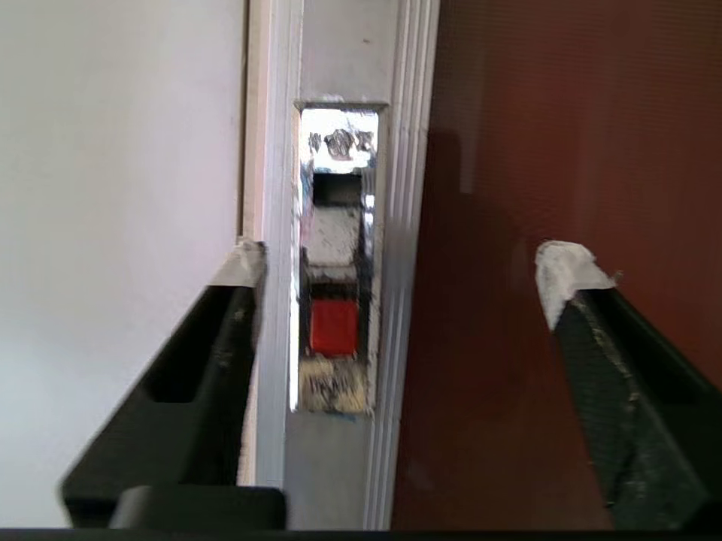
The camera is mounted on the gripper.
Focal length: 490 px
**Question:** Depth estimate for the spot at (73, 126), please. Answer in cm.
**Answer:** 46.0 cm

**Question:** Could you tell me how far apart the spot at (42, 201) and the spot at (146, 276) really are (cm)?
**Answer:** 13.2 cm

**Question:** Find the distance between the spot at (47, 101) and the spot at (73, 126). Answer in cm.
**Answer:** 3.5 cm

